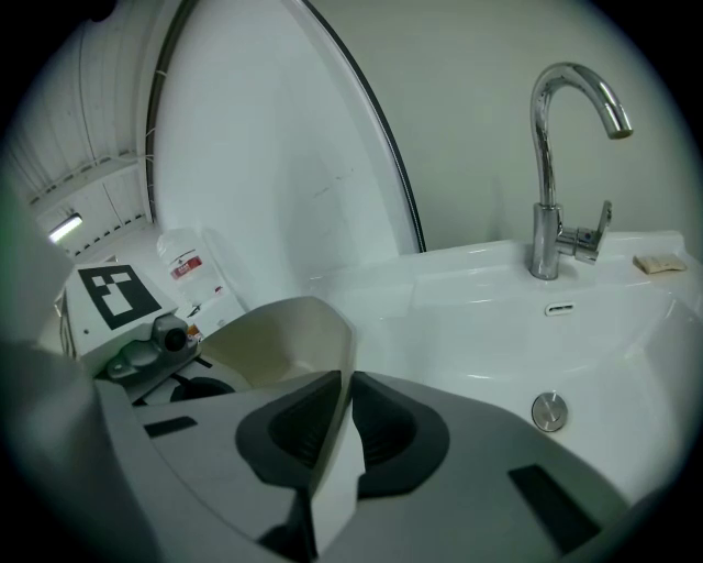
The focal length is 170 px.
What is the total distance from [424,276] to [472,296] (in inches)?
3.87

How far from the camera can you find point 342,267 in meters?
0.416

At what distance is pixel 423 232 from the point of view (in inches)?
16.11

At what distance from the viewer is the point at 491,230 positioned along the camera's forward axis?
0.323 metres

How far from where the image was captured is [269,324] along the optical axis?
0.242 m

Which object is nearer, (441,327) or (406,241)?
(441,327)

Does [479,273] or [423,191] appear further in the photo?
[423,191]

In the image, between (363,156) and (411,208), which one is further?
(411,208)

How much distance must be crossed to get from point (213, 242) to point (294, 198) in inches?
27.01

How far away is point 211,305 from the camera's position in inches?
29.20

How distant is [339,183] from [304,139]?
0.134 meters

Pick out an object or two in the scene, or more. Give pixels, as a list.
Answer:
- thin cream wall (338, 441)

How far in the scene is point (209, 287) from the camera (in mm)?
760

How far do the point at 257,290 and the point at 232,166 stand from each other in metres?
0.514

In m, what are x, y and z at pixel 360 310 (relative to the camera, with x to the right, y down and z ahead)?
(0.018, 0.052, 0.328)

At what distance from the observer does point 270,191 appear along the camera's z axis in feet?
1.310

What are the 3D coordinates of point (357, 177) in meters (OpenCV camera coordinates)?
(0.011, -0.206, 0.289)

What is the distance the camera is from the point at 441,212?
366mm
